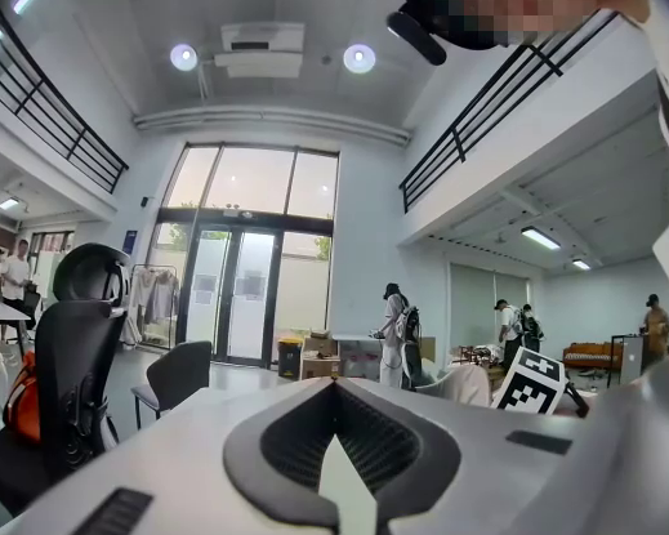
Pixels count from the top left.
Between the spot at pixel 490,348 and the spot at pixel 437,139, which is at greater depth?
The spot at pixel 490,348
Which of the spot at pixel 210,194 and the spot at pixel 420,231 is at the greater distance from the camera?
The spot at pixel 210,194
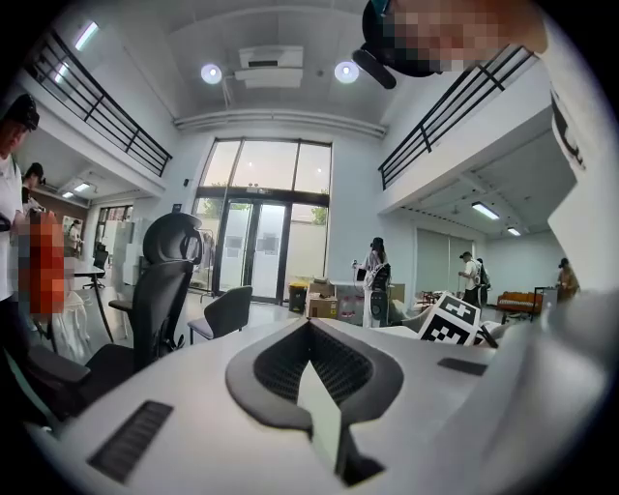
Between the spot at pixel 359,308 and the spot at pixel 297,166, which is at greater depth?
The spot at pixel 297,166
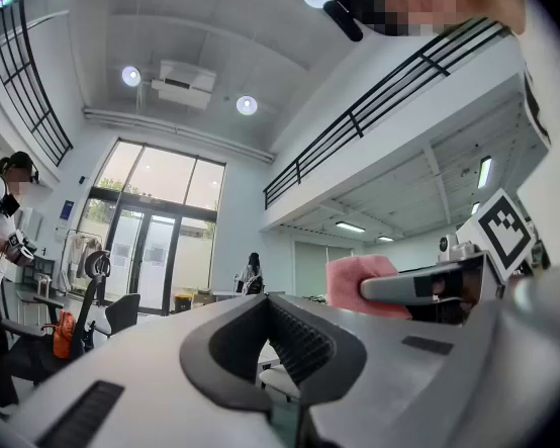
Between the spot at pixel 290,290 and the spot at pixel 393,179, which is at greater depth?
The spot at pixel 290,290
